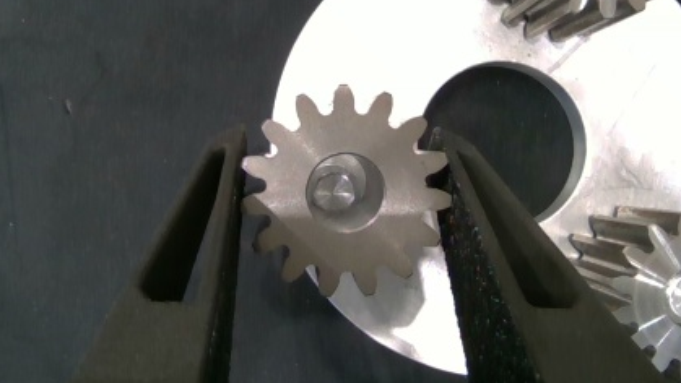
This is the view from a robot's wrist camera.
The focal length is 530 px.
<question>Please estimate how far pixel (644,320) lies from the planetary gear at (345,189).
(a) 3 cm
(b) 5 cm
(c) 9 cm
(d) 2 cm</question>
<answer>c</answer>
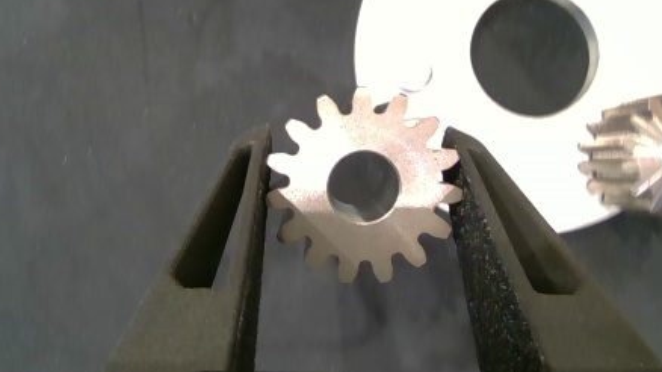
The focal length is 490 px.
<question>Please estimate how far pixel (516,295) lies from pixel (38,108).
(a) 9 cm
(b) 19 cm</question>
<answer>b</answer>
